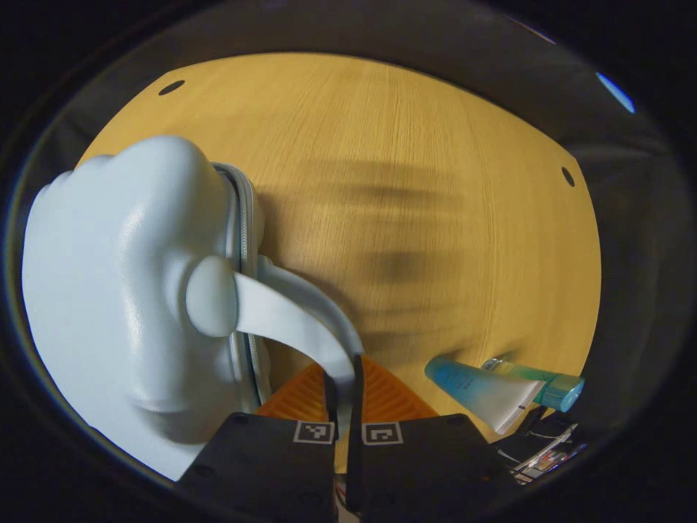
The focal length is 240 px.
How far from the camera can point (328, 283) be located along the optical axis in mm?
199

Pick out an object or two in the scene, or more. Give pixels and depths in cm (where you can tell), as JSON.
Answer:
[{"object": "suitcase", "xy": [118, 290]}, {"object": "blue-to-white tube", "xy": [485, 393], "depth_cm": 12.1}, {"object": "wooden table", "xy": [409, 181], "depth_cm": 22.2}, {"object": "green bottle", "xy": [539, 382]}]

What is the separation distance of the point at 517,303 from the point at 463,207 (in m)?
0.153

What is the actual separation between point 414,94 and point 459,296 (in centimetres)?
31.8

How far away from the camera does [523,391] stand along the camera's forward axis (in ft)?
0.321

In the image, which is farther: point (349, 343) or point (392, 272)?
point (392, 272)

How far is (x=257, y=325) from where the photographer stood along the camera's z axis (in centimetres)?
9.8

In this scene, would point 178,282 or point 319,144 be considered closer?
point 178,282

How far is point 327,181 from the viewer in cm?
20.8

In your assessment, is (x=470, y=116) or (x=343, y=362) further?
(x=470, y=116)

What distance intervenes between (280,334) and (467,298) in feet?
0.646

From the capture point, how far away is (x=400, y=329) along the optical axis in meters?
0.205

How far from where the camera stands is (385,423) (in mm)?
67

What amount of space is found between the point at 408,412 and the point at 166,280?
0.118 metres

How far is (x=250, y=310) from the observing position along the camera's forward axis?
0.317 ft

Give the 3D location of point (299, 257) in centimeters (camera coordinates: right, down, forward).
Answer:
(-4.2, -0.4, 19.7)

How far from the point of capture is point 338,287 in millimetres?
200

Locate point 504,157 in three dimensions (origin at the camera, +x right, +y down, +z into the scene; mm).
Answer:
(232, -178, 256)
